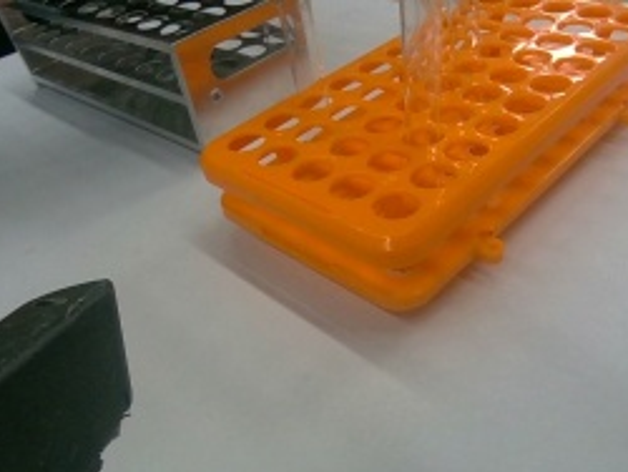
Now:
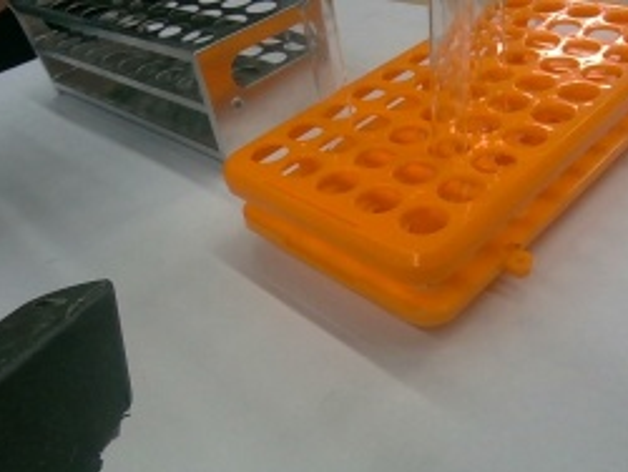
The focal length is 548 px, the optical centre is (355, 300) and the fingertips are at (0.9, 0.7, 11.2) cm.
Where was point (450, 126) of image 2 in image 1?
[424, 116]
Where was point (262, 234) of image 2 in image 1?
[239, 223]
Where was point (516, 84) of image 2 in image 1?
[490, 76]
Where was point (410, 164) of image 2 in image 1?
[384, 153]
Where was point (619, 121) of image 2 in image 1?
[590, 113]
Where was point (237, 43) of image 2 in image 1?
[215, 36]
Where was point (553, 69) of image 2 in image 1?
[527, 62]
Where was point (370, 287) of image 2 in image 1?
[345, 273]
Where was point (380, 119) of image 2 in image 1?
[356, 109]
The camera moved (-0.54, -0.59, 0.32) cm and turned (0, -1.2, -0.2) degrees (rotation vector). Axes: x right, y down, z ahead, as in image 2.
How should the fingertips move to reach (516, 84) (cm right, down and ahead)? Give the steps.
Same point in image 1: (490, 76)
Lens distortion: small
Without the rotation = (490, 76) rotated by (0, 1.2, 0.2) degrees = (503, 75)
Shift in x = 503 - 516 = -13 px
Pixels from centre = 503 - 355 = 148 px
Depth = (focal length × move right - pixels from centre × move ahead) / shift = (548 × (-0.54) - 148 × 0.32) / (-13) = (-295.92 - 47.36) / (-13) = -343.28 / (-13) = 26.4 cm
Right of the camera = (x - centre x) × depth / focal length = (516 - 355) × 26.4 / 548 = 7.8 cm
Down from the camera = (y - centre y) × depth / focal length = (84 - 300) × 26.4 / 548 = -10.4 cm
From the fingertips = (right, down, depth) - fingertips = (7.8, -10.4, 26.4) - (0.9, 0.7, 11.2) = (6.9, -11.1, 15.2) cm
Between the fingers? no
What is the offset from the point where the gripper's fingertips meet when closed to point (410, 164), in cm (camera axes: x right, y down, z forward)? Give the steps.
Same point in image 1: (384, 153)
Lens distortion: small
Without the rotation = (384, 153) rotated by (0, 1.2, 0.2) degrees = (396, 153)
Shift in x = 396 - 410 = -14 px
Pixels from centre = 396 - 355 = 41 px
Depth = (focal length × move right - pixels from centre × move ahead) / shift = (548 × (-0.54) - 41 × 0.32) / (-14) = (-295.92 - 13.12) / (-14) = -309.04 / (-14) = 22.1 cm
Right of the camera = (x - centre x) × depth / focal length = (410 - 355) × 22.1 / 548 = 2.2 cm
Down from the camera = (y - centre y) × depth / focal length = (164 - 300) × 22.1 / 548 = -5.5 cm
From the fingertips = (right, down, depth) - fingertips = (2.2, -5.5, 22.1) - (0.9, 0.7, 11.2) = (1.3, -6.2, 10.9) cm
Between the fingers? no
